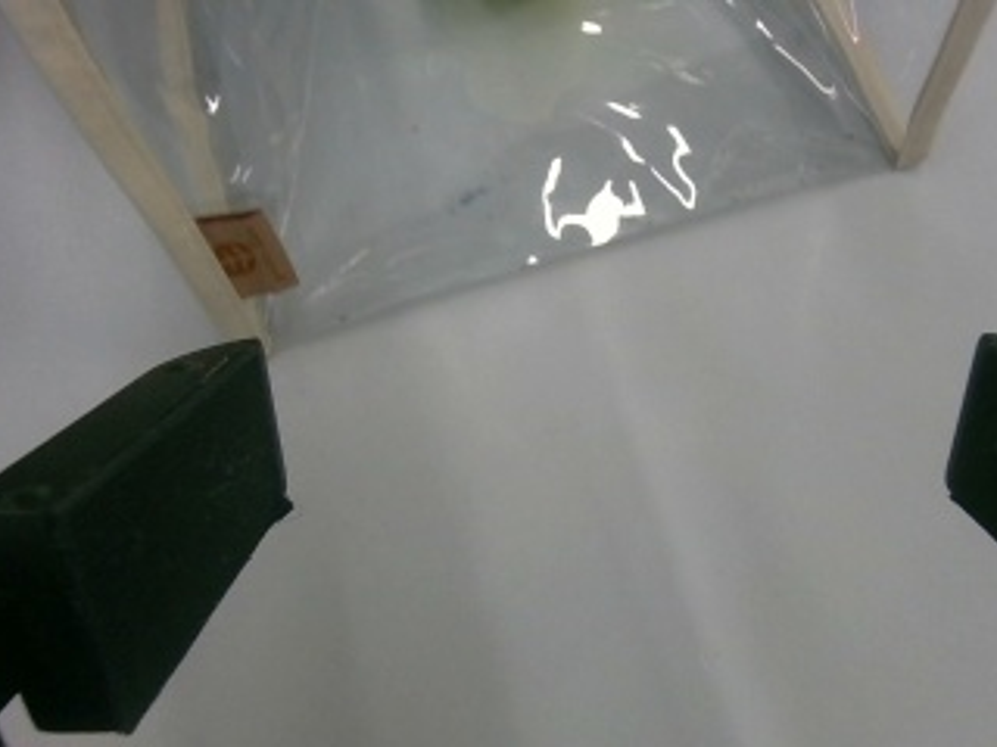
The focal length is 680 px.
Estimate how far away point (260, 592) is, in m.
0.207
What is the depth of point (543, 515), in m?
0.213
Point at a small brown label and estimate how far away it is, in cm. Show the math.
Position in the image: (244, 253)
Edge pixels: (222, 264), (274, 236)
Size in pixels = sqrt((274 - 222)**2 + (264 - 236)**2) = 59 px
Physical size ~ 1.7 cm
Depth = focal length * physical size / size in pixels = 680 * 1.7 / 59 = 19.6 cm
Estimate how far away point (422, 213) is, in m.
0.245
